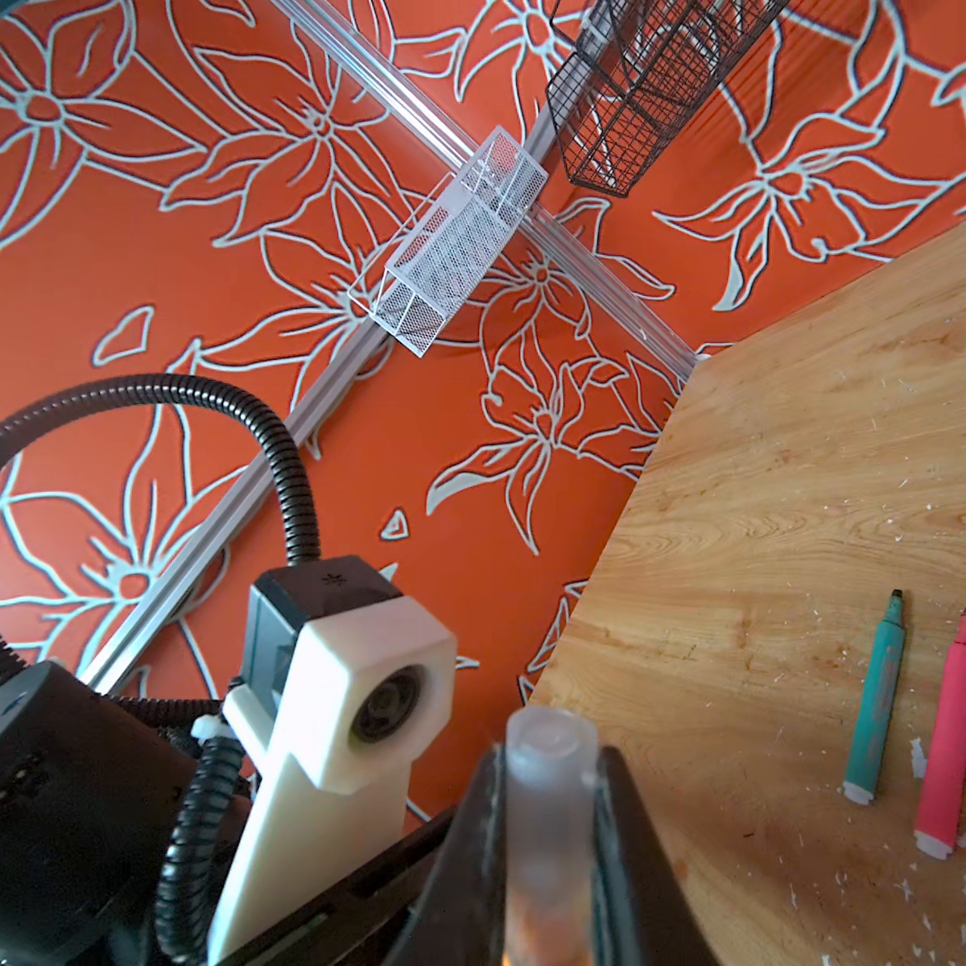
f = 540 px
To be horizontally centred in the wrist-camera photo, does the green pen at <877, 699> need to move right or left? left
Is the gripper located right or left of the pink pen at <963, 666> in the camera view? left
